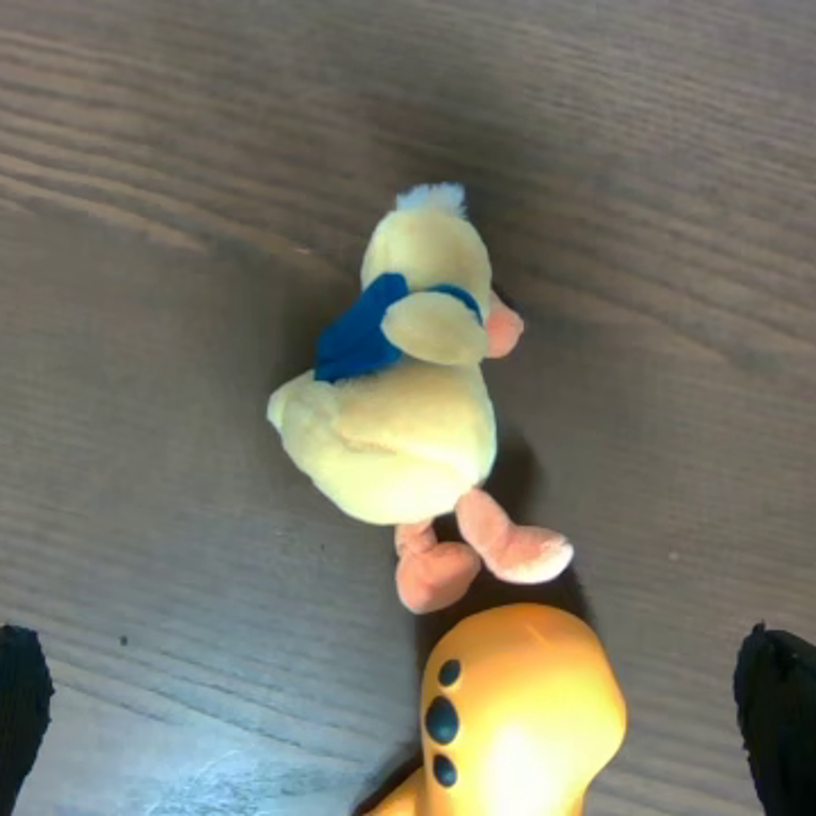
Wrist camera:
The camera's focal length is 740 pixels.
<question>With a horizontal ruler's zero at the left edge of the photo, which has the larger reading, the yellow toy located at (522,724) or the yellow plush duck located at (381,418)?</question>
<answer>the yellow toy</answer>
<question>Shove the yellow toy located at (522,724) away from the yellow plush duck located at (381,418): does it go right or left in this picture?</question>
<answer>right</answer>
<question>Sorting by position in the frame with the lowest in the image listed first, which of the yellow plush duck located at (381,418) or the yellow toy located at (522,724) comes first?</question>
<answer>the yellow toy</answer>
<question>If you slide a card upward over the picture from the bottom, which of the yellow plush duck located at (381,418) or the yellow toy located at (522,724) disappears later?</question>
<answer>the yellow plush duck</answer>
